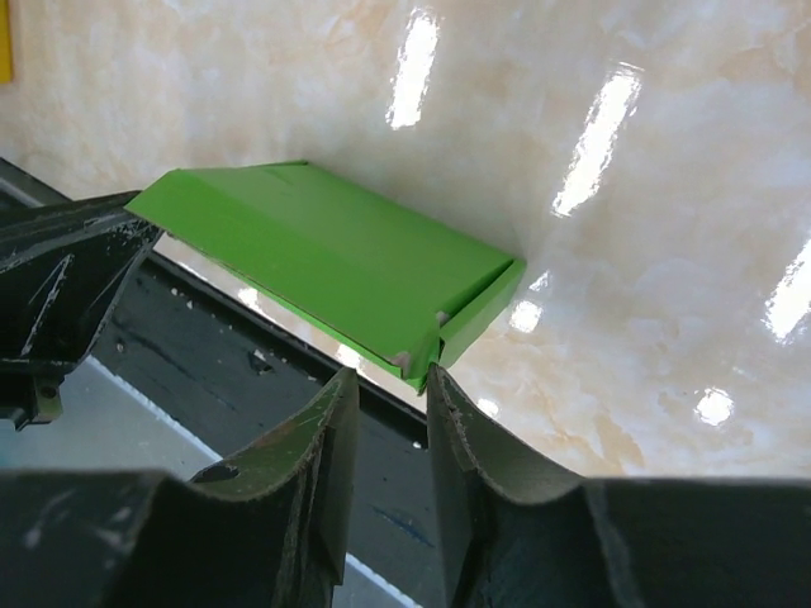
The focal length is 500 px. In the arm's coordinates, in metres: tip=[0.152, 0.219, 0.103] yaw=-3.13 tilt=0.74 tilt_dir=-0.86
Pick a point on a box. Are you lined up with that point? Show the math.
Box: at (395, 284)
Where the gripper would land if it went straight down: (393, 375)
Error right in the picture ≈ -0.013 m
Error up in the picture ≈ 0.020 m
Picture right, in the arm's axes = (cos(yaw), sin(yaw)) = (cos(-3.13), sin(-3.13)) = (-1.000, -0.012)
Picture up, in the arm's axes = (-sin(yaw), cos(yaw)) = (0.012, -1.000)
Move = error right * picture right + error up * picture up = -0.013 * (-1.000, -0.012) + 0.020 * (0.012, -1.000) = (0.013, -0.020) m
Goal = tip + move = (0.152, 0.219) + (0.013, -0.020) = (0.165, 0.199) m
Length of the move = sqrt(0.013^2 + (-0.020)^2) = 0.024 m
Lined up (within 0.02 m)? 0.024 >= 0.02, so no
